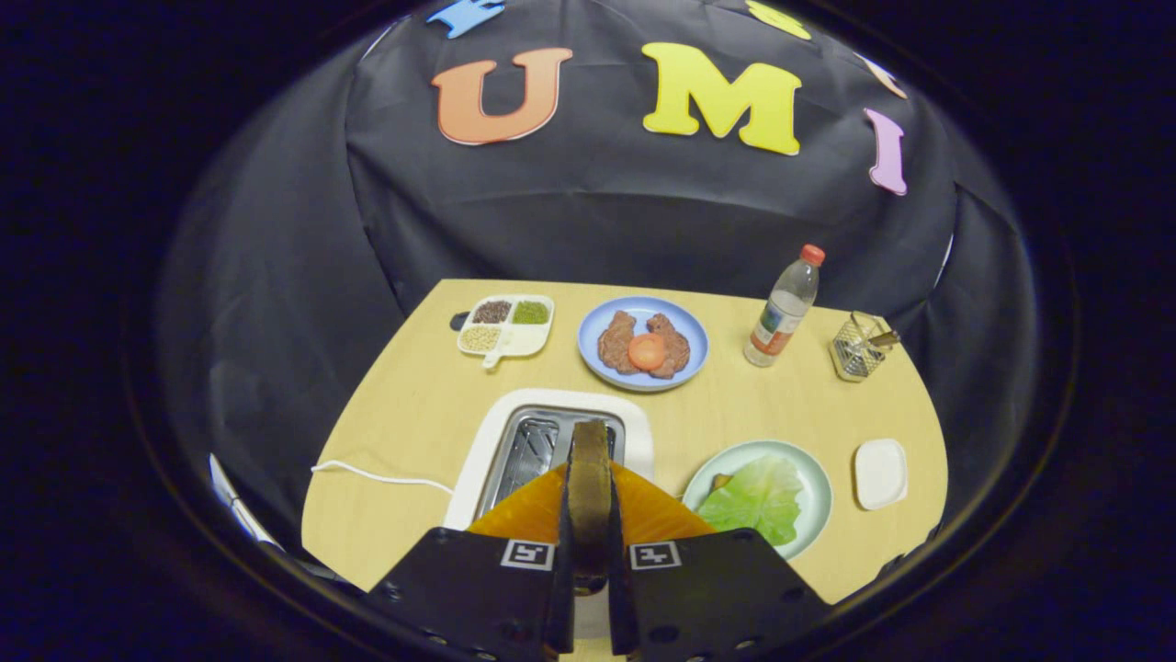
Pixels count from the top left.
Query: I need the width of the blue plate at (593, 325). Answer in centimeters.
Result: 20.9 centimeters.
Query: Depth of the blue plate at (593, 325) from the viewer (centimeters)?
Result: 48.7 centimeters.
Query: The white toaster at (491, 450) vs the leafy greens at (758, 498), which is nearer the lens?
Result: The white toaster.
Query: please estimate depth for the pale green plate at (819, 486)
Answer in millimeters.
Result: 239 millimeters.
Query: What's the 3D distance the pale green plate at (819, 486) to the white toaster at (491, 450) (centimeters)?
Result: 37.8 centimeters.
